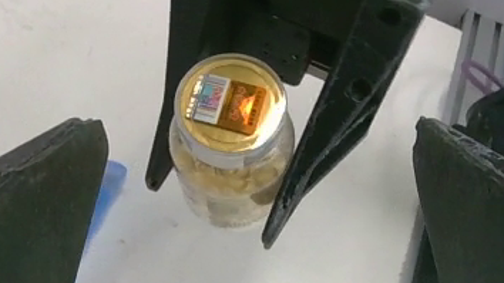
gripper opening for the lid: 3.9 centimeters
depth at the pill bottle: 19.1 centimeters
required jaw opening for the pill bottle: 4.8 centimeters
